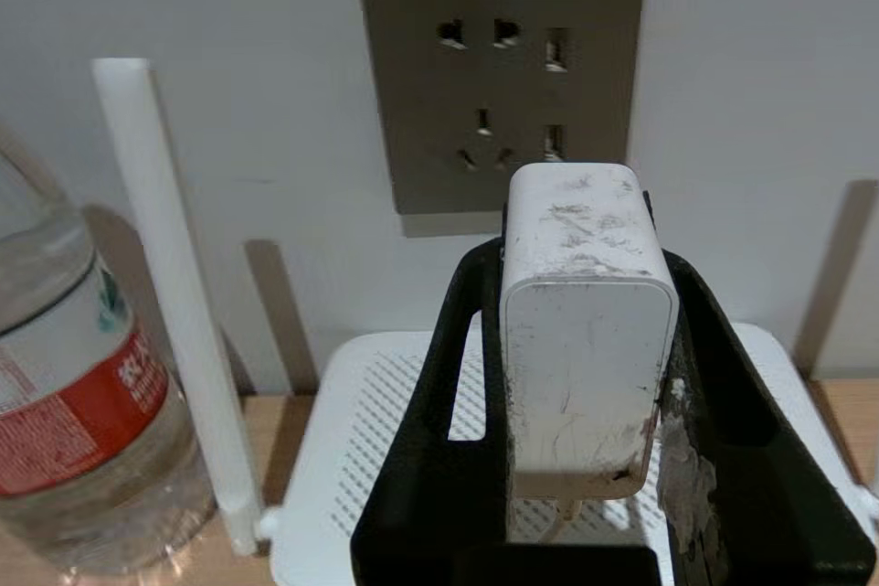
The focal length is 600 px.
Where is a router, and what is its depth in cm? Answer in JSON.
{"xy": [368, 410], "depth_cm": 25.4}
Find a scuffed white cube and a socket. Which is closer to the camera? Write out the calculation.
Scuffed white cube: at (588, 337), depth: about 9.9 cm
Socket: at (413, 90), depth: about 20.2 cm
Comparison: 9.9 < 20.2
Closer: scuffed white cube
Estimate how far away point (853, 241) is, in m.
0.251
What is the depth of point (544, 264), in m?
0.096
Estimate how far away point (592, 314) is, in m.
0.096
